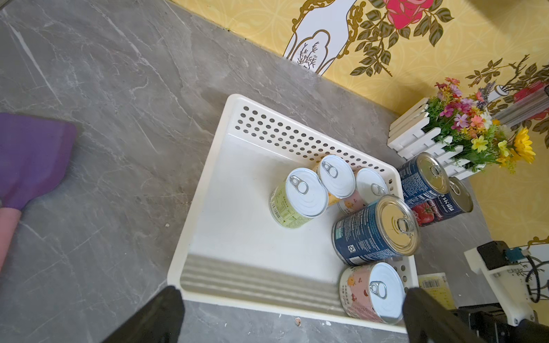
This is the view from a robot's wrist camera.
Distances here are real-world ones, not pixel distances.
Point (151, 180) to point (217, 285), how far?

16.0 cm

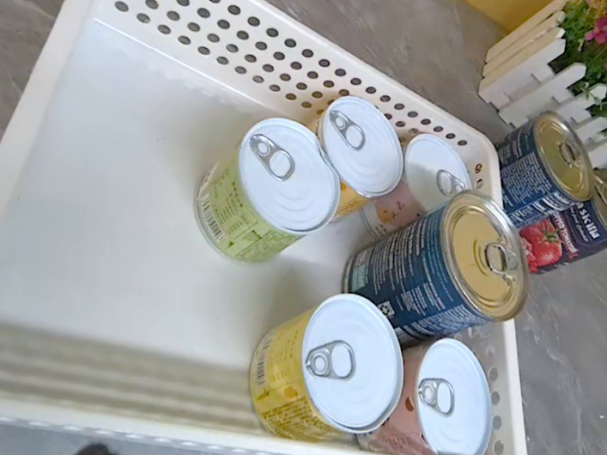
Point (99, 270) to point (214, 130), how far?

12.5 cm

